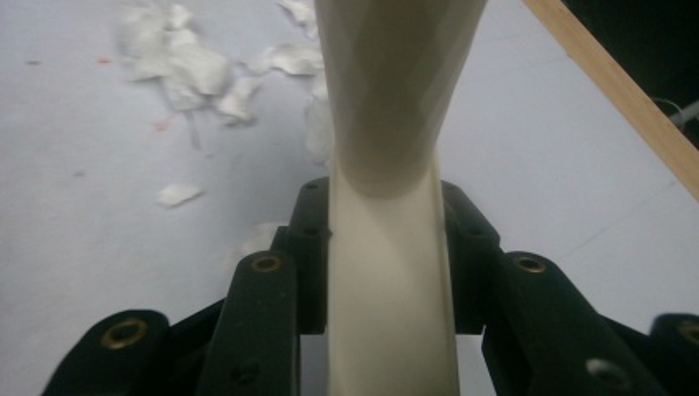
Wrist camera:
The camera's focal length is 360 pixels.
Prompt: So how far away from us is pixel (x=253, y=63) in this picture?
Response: 18.9 centimeters.

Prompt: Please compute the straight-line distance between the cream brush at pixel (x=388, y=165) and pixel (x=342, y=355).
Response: 4.4 centimeters.

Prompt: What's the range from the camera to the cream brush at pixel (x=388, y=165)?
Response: 8.7 centimeters.

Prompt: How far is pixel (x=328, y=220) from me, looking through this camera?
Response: 8.8 centimeters.

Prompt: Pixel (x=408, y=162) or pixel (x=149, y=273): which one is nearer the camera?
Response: Pixel (x=408, y=162).

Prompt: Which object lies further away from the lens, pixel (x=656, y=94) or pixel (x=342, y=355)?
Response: Pixel (x=656, y=94).

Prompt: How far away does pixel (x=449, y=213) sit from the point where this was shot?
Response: 8.9 centimeters.

